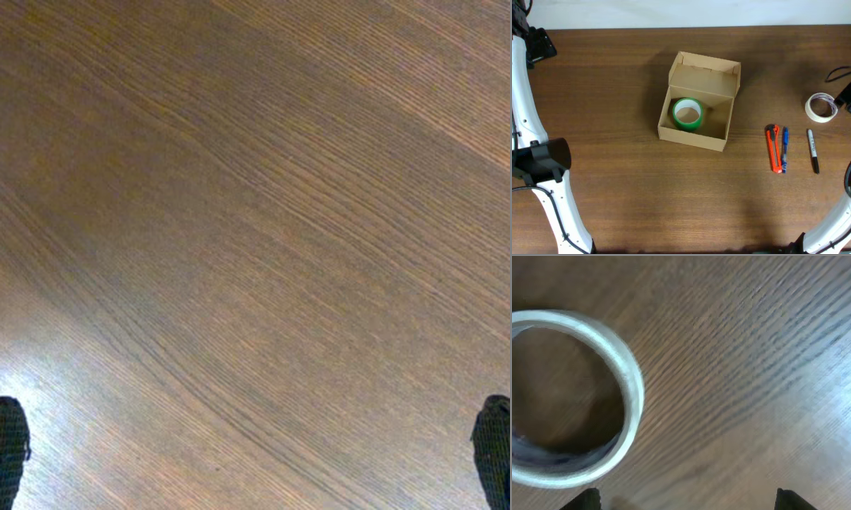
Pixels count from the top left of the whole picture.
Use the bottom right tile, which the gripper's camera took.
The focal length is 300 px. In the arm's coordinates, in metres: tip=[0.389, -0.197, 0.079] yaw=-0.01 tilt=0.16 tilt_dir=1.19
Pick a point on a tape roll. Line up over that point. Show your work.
Tape roll: at (536, 467)
Where the gripper would land: (682, 414)
Gap right in the image ≈ -0.079 m
Gap up in the image ≈ -0.023 m
Image right, in the arm's axes = (cos(yaw), sin(yaw)) = (cos(-0.01), sin(-0.01)) = (1.000, -0.010)
Image up, in the arm's axes = (-sin(yaw), cos(yaw)) = (0.010, 1.000)
Move = gap right × image right + gap up × image up = -0.079 × (1.000, -0.010) + (-0.023) × (0.010, 1.000) = (-0.079, -0.022) m
New position = tip + move = (0.389, -0.197) + (-0.079, -0.022) = (0.310, -0.219) m
Length of the move = √((-0.079)² + (-0.022)²) = 0.082 m
Lined up to begin with (within 0.02 m)? 0.082 ≥ 0.02, so no
